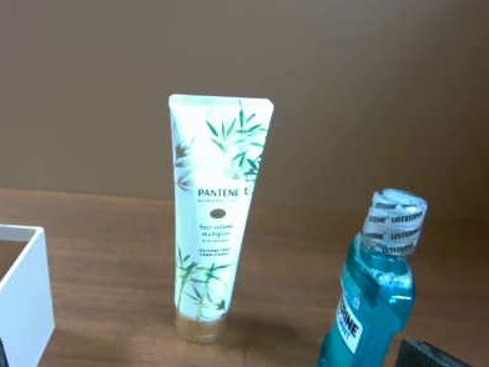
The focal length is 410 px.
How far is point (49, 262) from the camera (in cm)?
45.5
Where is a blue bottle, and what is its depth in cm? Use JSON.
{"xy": [374, 305], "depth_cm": 24.6}
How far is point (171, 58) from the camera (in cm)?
54.5
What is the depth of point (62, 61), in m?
0.547
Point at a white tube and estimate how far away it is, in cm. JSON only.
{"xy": [220, 124], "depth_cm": 29.5}
